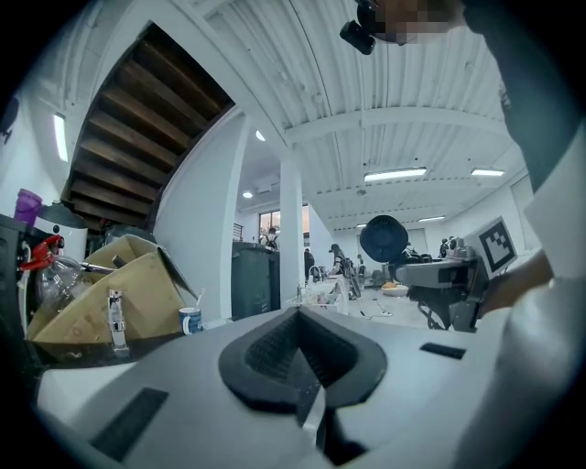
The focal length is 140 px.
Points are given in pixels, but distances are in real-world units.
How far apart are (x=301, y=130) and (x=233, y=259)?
68.97 inches

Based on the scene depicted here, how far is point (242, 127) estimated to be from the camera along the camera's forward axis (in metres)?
1.12

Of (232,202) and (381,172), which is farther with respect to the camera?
(381,172)

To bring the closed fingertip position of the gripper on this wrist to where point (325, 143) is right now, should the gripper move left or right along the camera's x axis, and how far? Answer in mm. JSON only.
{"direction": "right", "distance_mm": 468}

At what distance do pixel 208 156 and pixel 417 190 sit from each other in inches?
170.94

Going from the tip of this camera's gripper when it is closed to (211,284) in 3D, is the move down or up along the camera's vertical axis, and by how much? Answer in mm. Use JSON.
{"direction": "down", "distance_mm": 271}

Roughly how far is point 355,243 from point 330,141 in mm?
3621

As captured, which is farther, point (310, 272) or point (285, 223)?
point (310, 272)

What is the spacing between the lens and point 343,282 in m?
2.89

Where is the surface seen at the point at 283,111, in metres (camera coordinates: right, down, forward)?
(-0.136, -1.541, 1.356)

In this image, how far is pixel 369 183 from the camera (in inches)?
109.87

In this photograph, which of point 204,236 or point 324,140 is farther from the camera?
point 324,140

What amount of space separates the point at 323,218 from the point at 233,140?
12.021 feet

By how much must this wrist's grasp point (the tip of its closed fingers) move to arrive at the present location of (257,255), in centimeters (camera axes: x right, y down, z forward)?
(-35.5, 12.6, 116.6)

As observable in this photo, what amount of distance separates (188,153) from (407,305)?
4879 millimetres

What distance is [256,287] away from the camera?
118.1 cm

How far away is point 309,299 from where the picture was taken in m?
1.28

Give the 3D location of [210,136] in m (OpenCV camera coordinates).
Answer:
(-1.080, -1.275, 1.383)

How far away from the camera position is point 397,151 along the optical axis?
1.82 m

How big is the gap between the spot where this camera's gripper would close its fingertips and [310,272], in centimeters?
229.5

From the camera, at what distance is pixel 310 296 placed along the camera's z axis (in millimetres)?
1303

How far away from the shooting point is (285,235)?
1.64 m

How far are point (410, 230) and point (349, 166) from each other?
3.72 m

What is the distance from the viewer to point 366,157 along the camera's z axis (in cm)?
206.0

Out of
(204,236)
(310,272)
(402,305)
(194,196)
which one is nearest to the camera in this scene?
(204,236)

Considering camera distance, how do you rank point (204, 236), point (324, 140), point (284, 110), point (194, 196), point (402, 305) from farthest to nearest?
1. point (402, 305)
2. point (324, 140)
3. point (284, 110)
4. point (194, 196)
5. point (204, 236)

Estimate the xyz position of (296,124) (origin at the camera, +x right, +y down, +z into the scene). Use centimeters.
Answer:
(2.4, -149.9, 154.8)
